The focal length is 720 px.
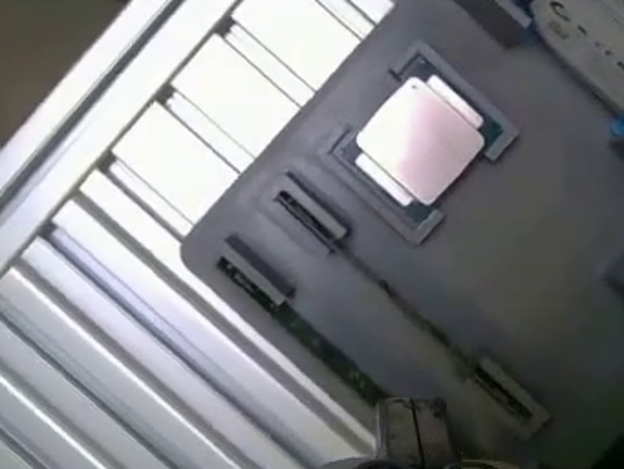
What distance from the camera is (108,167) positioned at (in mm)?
327

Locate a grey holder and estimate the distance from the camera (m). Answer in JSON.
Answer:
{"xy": [559, 226], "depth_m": 0.301}

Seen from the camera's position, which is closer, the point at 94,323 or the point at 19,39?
the point at 94,323

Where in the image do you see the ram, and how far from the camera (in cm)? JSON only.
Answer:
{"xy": [339, 347], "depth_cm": 31.2}

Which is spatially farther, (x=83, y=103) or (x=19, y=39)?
(x=19, y=39)

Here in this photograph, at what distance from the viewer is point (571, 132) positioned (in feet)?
0.979

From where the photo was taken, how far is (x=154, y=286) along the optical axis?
32.7cm

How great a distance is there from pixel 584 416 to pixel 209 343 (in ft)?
0.545

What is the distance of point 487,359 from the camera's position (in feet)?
0.948

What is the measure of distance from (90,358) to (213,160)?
0.104 m

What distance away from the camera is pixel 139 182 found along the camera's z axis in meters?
0.325

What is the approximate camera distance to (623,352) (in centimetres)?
30.2

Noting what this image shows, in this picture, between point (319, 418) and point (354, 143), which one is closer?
point (354, 143)

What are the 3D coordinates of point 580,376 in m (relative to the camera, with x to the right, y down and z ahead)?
(0.115, 0.061, 0.304)

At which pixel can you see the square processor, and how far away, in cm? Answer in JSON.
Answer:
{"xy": [419, 140], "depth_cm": 29.0}

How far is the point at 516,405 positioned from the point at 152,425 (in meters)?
0.160

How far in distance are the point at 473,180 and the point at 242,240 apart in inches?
3.99

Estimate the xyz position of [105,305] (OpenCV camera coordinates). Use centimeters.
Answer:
(-9.2, 3.1, 32.9)

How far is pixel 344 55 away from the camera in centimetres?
31.0

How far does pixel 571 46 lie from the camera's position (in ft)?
0.887
